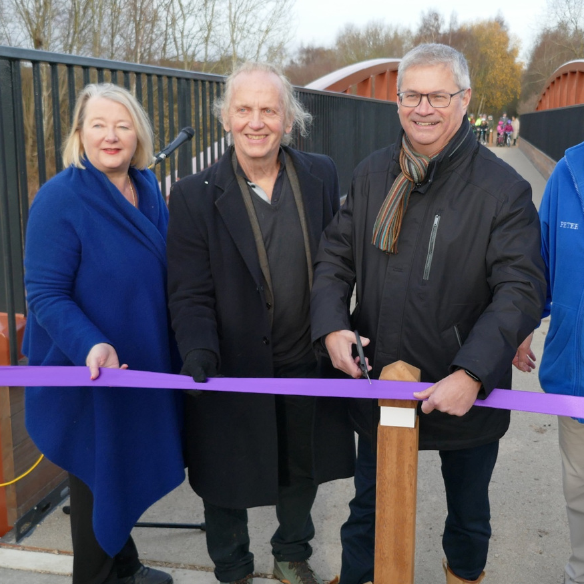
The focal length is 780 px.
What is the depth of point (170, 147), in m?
3.090
